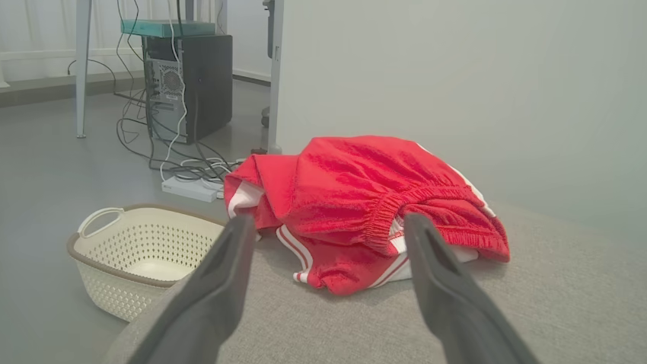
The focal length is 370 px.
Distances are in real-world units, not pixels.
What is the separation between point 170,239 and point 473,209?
2.298 ft

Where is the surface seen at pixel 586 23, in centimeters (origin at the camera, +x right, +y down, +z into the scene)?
(46.7, -28.3, 63.5)

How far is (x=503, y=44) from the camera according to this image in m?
0.70

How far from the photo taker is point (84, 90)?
1488mm

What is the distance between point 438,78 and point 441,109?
0.213 feet

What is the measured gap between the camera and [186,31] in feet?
4.60

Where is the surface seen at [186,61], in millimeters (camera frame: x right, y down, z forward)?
(-515, -461, 1442)

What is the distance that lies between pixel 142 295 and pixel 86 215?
21.30 inches

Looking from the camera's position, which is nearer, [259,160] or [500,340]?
[500,340]

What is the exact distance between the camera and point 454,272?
0.265 feet

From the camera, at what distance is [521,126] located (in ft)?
2.38

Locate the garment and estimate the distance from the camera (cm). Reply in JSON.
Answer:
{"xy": [366, 207], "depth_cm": 29.2}

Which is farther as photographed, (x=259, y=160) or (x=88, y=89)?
(x=88, y=89)

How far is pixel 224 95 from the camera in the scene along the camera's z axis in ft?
6.13

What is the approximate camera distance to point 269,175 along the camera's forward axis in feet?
1.17

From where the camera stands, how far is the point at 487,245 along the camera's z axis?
0.32 m

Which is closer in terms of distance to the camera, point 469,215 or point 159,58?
point 469,215

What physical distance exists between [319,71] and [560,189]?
23.15 inches
